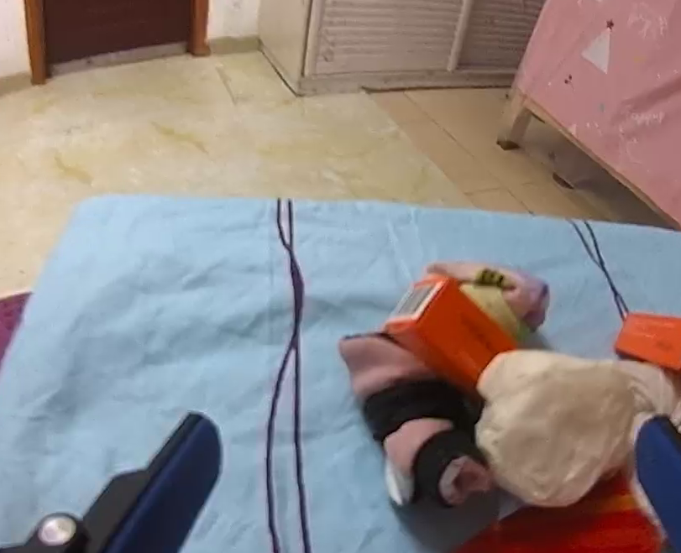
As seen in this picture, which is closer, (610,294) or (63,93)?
(610,294)

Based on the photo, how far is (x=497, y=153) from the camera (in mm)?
1941

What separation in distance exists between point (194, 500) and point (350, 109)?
2.09 metres

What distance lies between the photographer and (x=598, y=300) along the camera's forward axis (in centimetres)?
28.9

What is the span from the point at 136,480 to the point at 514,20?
2.70 m

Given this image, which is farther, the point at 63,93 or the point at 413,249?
the point at 63,93

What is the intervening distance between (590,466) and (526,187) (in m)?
1.79

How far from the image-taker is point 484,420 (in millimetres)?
163

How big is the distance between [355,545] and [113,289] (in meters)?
0.17

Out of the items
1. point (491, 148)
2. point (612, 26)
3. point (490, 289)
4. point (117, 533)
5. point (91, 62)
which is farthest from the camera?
point (91, 62)

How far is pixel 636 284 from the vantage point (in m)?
0.31

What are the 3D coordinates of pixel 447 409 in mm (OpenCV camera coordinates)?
(38, 48, 180)

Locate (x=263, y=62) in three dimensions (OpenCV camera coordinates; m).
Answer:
(-0.401, -1.027, 2.345)

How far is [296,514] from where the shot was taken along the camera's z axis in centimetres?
18.4

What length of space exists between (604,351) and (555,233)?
10.1 centimetres

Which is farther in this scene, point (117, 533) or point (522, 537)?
point (522, 537)

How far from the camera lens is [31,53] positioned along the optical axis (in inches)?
76.78

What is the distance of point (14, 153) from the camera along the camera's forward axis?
5.413ft

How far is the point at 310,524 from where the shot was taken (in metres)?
0.18

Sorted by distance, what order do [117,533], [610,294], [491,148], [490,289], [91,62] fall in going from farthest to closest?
[91,62] > [491,148] > [610,294] > [490,289] > [117,533]

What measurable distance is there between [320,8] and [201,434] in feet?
6.76

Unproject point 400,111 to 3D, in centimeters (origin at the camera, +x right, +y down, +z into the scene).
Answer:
(24.2, -70.2, 210.8)

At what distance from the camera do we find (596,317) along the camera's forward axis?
0.28 metres
